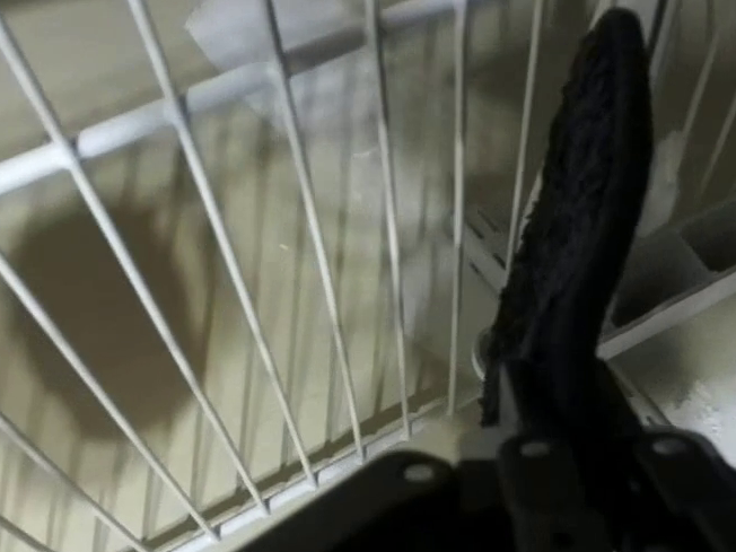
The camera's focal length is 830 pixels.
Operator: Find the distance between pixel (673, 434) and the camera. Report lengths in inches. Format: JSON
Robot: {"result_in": 5.0}
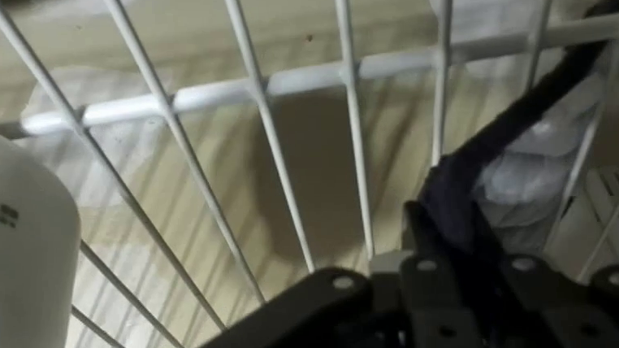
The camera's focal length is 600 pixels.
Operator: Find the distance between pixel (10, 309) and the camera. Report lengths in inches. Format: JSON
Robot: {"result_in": 5.7}
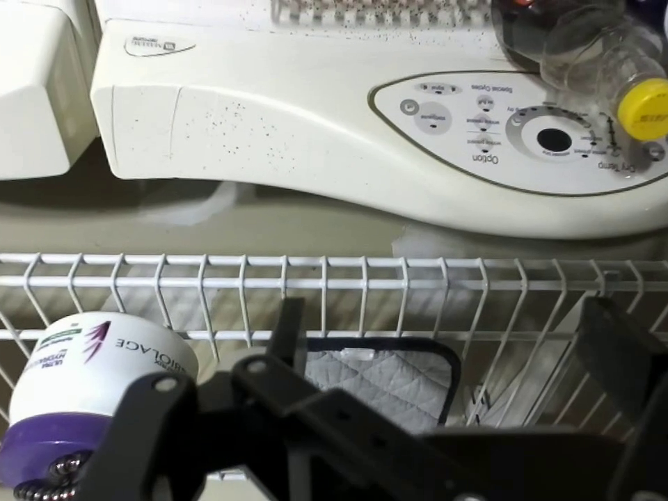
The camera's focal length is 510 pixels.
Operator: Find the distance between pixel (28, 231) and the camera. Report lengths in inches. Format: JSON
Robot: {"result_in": 32.4}
